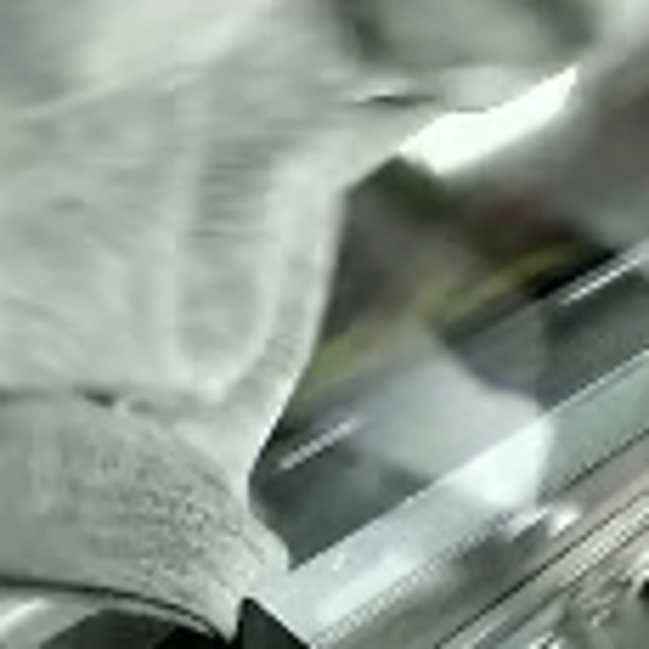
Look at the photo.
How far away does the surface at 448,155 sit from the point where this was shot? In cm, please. approx. 33.0 centimeters
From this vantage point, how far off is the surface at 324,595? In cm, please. approx. 37.4 centimeters
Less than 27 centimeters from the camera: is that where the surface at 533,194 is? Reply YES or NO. NO
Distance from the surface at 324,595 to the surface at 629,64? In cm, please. approx. 16.2 centimeters
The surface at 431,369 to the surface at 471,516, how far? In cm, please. approx. 6.0 centimeters
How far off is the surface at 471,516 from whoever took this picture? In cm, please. approx. 41.4 centimeters
